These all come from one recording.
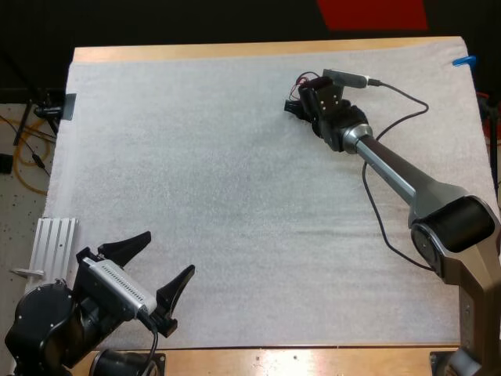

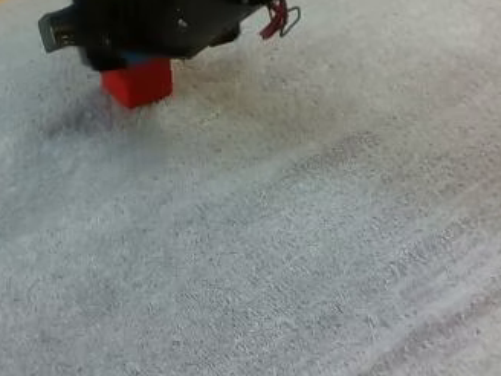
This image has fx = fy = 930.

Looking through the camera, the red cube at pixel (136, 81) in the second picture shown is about 64.1 cm away.
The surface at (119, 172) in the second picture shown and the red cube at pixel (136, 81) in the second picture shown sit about 7.3 cm from each other.
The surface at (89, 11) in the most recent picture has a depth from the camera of 53.4 cm.
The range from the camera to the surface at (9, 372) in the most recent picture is 48.7 cm.
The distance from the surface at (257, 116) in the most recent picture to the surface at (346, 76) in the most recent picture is 8.3 cm.
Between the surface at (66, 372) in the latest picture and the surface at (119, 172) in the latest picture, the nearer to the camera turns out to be the surface at (66, 372) in the latest picture.
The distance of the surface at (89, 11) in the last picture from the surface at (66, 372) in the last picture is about 20.4 cm.
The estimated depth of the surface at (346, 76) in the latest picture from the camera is 69.4 cm.
